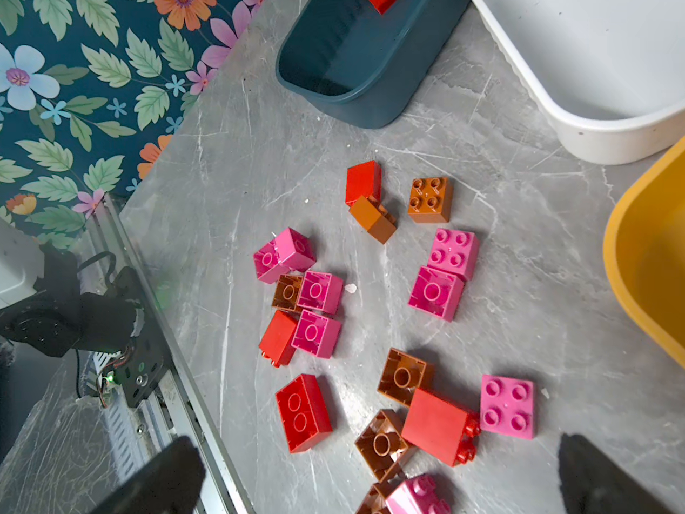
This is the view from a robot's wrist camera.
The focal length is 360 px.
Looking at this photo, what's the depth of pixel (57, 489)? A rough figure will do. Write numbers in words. Four hundred ninety-three millimetres.
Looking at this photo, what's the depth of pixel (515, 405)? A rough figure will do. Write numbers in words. Two hundred twenty-two millimetres.
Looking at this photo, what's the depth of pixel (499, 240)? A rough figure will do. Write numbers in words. Two hundred seventy-eight millimetres.
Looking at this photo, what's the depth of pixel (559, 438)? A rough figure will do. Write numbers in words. Two hundred twenty millimetres.
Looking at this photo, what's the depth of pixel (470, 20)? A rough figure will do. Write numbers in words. Three hundred sixty-two millimetres.
